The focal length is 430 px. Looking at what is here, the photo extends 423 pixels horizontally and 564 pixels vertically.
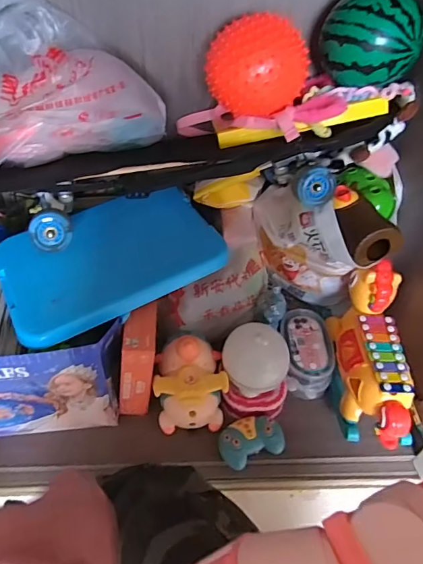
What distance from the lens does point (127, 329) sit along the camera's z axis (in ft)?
2.293

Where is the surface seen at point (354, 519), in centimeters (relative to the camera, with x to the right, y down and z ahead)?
(6.4, 10.8, 21.7)

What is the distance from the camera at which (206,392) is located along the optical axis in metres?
0.769

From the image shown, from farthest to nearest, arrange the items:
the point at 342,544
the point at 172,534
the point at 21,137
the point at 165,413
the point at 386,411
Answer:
the point at 165,413, the point at 386,411, the point at 21,137, the point at 172,534, the point at 342,544

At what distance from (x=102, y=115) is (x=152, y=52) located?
0.191 metres

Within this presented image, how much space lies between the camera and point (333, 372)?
2.854 ft

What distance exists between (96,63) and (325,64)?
0.388m

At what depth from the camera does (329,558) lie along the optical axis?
0.210 meters

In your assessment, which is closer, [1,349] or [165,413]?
[1,349]

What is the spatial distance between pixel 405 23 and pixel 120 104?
0.443 meters

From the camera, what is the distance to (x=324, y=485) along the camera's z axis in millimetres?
805

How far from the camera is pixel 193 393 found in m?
0.758

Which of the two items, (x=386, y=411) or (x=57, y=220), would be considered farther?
(x=386, y=411)

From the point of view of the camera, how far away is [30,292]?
27.20 inches

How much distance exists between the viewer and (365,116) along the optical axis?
0.730 meters

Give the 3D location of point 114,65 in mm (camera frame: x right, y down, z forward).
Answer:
(-155, -345, 641)

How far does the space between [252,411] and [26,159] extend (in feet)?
1.972

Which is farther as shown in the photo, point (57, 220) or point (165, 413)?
point (165, 413)

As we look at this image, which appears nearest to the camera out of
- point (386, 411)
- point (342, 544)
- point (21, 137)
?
point (342, 544)

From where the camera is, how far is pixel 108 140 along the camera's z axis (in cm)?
71.5

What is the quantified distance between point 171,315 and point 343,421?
0.353 m

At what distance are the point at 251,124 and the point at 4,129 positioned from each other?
15.56 inches

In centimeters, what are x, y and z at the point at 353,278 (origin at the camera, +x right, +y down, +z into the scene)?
(25.3, -0.9, 80.9)
